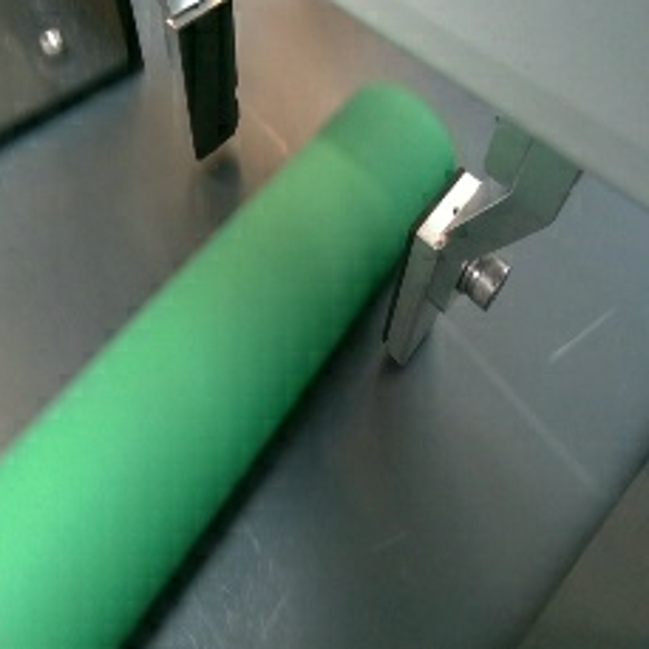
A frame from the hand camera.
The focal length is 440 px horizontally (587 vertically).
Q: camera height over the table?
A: 115 mm.
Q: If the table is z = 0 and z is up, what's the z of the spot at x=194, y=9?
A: 41 mm.
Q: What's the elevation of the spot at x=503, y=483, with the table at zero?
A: 0 mm.
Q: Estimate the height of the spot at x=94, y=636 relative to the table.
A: 18 mm.
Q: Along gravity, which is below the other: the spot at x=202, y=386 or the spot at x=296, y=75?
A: The spot at x=296, y=75.
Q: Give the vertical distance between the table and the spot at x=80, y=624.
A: 21 mm.
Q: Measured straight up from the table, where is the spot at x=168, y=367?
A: 29 mm.
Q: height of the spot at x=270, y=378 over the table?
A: 21 mm.
